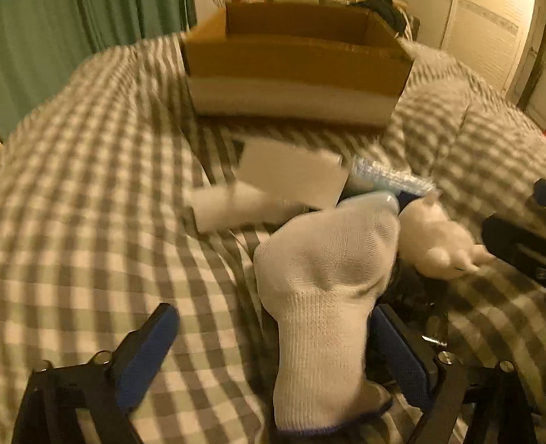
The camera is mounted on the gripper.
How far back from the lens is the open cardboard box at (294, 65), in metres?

0.180

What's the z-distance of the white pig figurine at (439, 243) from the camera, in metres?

0.112

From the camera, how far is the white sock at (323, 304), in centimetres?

9.6

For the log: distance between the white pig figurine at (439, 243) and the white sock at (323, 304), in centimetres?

7.5

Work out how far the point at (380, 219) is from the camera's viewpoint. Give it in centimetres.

10.1

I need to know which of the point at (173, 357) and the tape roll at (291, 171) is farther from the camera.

tape roll at (291, 171)

